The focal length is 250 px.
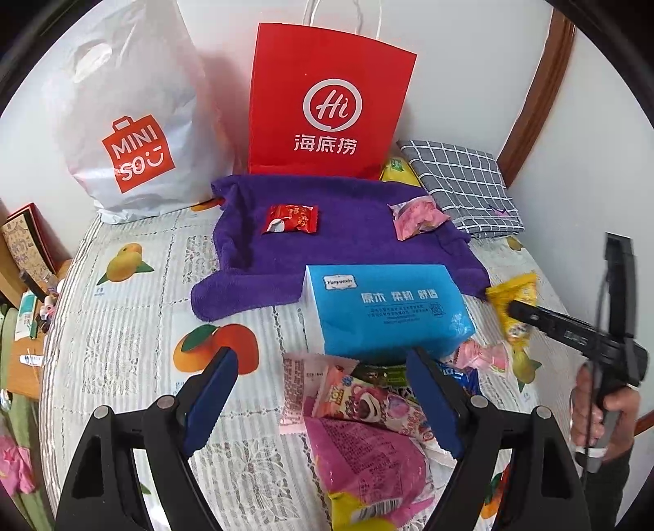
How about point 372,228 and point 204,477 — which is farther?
point 372,228

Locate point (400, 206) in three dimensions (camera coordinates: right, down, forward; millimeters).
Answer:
(122, -120, 365)

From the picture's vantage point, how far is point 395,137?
445mm

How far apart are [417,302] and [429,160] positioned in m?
0.376

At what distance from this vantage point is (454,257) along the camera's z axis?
0.340 metres

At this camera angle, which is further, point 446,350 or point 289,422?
point 446,350

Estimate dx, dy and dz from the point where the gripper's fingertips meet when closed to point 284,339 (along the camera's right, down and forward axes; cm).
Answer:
(-3.5, 1.7, 10.1)

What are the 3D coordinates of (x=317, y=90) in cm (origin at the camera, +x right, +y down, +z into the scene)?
(-0.6, -25.4, 26.1)

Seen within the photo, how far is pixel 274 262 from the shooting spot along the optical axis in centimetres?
28.5

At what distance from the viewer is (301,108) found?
279mm

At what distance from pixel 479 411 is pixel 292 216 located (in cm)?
29.0

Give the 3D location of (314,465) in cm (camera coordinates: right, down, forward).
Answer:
(-0.6, 14.4, 16.2)

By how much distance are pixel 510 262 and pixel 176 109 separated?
1.963 ft

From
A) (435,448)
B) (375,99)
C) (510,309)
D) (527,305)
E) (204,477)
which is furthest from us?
(375,99)

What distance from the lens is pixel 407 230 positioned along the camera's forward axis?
347 mm

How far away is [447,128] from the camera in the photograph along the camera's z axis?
1.463 feet

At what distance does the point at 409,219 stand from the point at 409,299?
18.2cm

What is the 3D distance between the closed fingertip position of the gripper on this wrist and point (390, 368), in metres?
0.083

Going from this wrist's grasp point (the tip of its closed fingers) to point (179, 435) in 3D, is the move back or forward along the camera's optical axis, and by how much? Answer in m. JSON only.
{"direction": "back", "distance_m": 0.072}

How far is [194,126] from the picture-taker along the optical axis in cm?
23.1

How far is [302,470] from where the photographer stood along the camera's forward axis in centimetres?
15.7

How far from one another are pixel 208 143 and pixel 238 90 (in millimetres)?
137

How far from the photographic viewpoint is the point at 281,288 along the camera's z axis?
0.774ft

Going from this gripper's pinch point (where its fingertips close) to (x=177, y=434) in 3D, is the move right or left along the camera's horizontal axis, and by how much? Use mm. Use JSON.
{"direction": "left", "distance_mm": 45}

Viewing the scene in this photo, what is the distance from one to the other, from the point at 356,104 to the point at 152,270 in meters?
0.344

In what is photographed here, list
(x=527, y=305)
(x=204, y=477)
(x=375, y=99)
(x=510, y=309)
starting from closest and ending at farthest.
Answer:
(x=204, y=477) → (x=527, y=305) → (x=510, y=309) → (x=375, y=99)

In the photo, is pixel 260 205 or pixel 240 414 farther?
pixel 260 205
